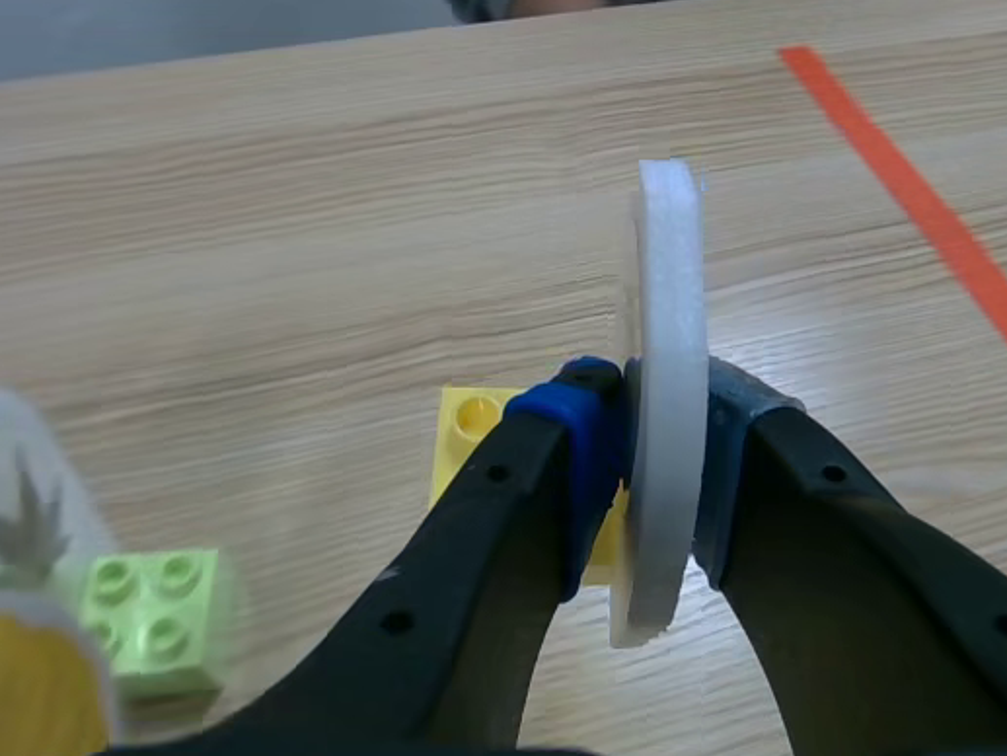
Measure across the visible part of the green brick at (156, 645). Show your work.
Actual size ≈ 3.6 cm
Edges: (151, 554), (159, 696)
Size in pixels = sqrt((159 - 151)^2 + (696 - 554)^2) = 142 px
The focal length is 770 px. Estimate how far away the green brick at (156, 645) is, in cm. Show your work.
Depth = focal length * actual size / size in pixels = 770 * 3.6 / 142 = 19.5 cm
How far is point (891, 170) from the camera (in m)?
0.34
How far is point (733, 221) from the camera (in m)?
0.32
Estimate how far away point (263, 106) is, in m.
0.36
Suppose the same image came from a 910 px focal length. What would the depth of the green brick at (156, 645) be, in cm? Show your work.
Depth = focal length * actual size / size in pixels = 910 * 3.6 / 142 = 23.1 cm
